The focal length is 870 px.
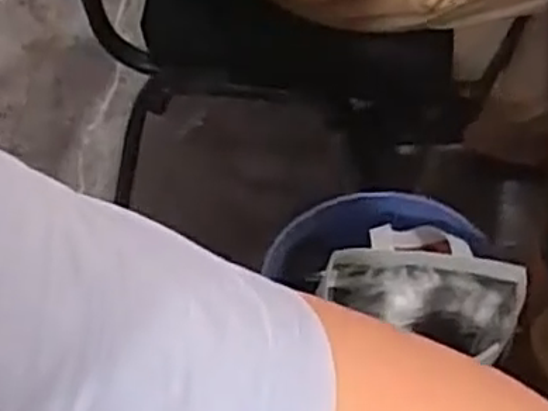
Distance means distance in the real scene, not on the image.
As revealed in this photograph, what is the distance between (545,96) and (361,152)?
35.5cm

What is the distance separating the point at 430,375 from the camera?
291 mm

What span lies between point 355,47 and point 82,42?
2.658 ft

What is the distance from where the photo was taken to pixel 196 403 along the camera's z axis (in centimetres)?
23.2

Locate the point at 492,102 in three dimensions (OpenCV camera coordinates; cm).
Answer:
(35.7, -16.9, 138.9)

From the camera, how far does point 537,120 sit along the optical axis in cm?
131.5

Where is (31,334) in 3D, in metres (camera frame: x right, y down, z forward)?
(-0.057, 0.030, 0.213)

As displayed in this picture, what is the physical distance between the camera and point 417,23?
101.6cm

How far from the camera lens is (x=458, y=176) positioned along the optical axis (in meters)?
1.46

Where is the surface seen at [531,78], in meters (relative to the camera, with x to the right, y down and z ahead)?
(0.389, -0.192, 1.276)

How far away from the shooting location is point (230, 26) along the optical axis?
103.2 cm

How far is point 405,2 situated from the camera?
984mm

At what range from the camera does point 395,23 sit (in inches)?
39.73

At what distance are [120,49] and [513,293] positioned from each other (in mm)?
540

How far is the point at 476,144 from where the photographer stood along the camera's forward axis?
1.46 meters
